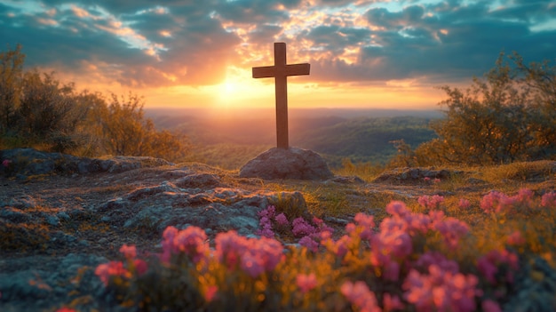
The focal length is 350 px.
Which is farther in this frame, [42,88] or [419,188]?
[42,88]

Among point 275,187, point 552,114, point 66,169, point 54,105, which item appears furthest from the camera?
point 552,114

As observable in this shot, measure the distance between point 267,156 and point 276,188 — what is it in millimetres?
3342

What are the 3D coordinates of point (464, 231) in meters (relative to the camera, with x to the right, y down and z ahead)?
(1.42, 0.58, 2.65)

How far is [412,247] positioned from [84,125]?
65.9 ft

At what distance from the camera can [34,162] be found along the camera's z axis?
10.6 meters

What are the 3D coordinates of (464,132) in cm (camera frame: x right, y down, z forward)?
(1130, -145, 2100)

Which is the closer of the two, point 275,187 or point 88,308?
point 88,308

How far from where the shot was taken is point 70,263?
3492mm

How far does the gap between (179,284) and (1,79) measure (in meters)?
17.0

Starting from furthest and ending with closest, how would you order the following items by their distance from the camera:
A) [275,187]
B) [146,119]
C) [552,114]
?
[146,119]
[552,114]
[275,187]

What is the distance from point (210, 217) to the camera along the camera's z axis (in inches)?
207

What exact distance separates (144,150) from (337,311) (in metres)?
27.0

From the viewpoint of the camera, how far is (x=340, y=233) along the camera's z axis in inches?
216

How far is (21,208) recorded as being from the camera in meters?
5.46

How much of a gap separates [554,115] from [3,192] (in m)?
25.0

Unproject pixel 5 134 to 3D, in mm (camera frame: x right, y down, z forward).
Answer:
(-10001, -783, 12766)

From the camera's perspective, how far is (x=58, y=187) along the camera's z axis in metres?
8.91

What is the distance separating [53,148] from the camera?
487 inches

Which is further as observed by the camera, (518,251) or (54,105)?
(54,105)

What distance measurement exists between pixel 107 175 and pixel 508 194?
10.1 m

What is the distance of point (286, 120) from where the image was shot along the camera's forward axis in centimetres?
1163

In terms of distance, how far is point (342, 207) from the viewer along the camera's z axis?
691 cm
